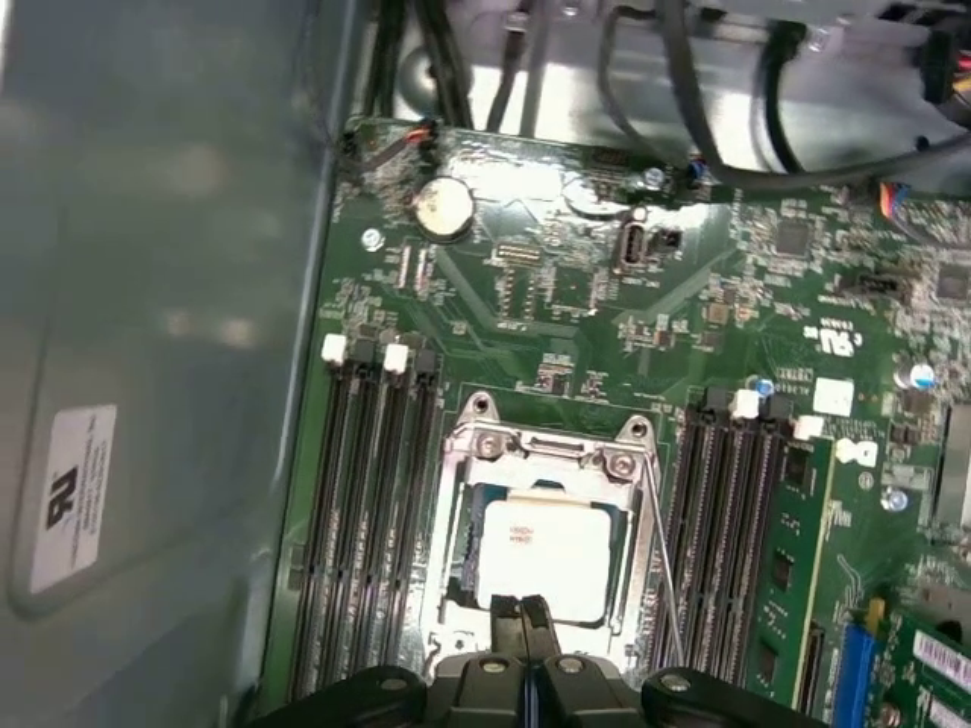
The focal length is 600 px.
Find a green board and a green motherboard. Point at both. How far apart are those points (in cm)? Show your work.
Green board: at (581, 342), depth: about 21.1 cm
Green motherboard: at (753, 334), depth: about 21.0 cm
Offset in the image plane: about 6.0 cm
Depth offset = 21.1 - 21.0 = 0.1 cm
Straight-line distance = sqrt(offset in the image plane^2 + depth offset^2) = sqrt(6.0^2 + 0.1^2) = 6.0 cm
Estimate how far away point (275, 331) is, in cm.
18.5
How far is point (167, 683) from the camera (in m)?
0.15
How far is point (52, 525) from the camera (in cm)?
9.8
